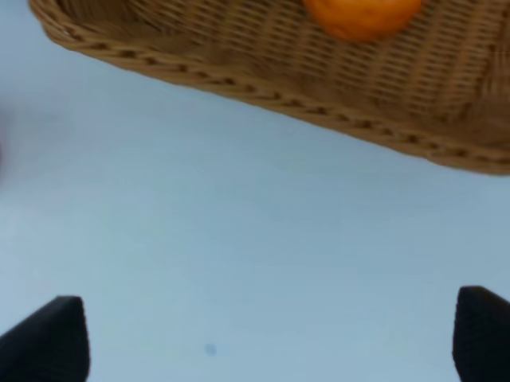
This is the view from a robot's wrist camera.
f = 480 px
Input: Camera distance of the orange near x=362, y=16 in cm? Roughly is fine. Say it as you would aloud.
Output: Twenty-six centimetres
Input: What forward distance along the gripper's axis separates the fingertips from the light orange-tan basket near x=240, y=76 in cm? Roughly is fine. Say it as you would aloud.
Output: Sixteen centimetres
Input: How far apart sideways are the gripper tips and the orange near x=362, y=16, and in what direction in cm? Roughly is fine. Say it as you would aloud.
Output: Six centimetres to the right
Input: What left/right and up/down correction puts the light orange-tan basket near x=240, y=76 dead ahead of the jaws in cm? Roughly is fine. Say it as you would aloud.
Output: One centimetre to the left; four centimetres up
Input: which way in the cam pic up or down so the jaws face the orange near x=362, y=16
Output: Up
